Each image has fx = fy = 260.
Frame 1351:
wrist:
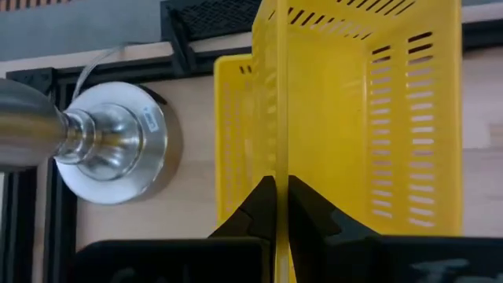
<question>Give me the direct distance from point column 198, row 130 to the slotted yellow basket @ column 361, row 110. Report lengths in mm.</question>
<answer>Approximately 170mm.</answer>
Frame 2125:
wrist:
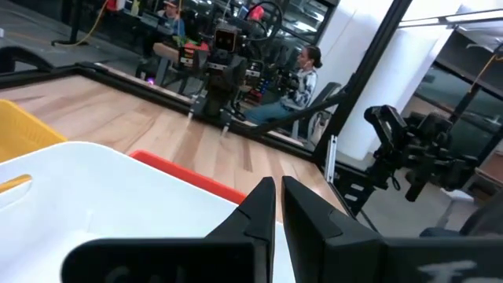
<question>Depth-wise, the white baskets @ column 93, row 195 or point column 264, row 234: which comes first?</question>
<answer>Point column 264, row 234.</answer>
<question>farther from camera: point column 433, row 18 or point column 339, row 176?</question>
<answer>Point column 433, row 18.</answer>
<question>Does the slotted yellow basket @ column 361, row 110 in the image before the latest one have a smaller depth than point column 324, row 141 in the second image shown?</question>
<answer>Yes.</answer>
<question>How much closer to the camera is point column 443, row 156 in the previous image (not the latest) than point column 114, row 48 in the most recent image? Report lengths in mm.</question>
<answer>3712mm.</answer>
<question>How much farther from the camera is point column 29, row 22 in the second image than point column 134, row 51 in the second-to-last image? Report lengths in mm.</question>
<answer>3199mm.</answer>
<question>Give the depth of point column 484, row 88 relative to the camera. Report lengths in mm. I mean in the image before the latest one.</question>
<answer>Approximately 244mm.</answer>
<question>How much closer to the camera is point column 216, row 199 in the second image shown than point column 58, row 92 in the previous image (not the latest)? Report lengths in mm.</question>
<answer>84mm.</answer>
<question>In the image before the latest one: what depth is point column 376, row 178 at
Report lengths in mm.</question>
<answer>Approximately 185mm.</answer>
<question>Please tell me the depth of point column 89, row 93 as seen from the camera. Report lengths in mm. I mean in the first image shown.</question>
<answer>Approximately 268mm.</answer>
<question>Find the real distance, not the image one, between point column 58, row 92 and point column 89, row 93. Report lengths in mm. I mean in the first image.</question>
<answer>Approximately 59mm.</answer>
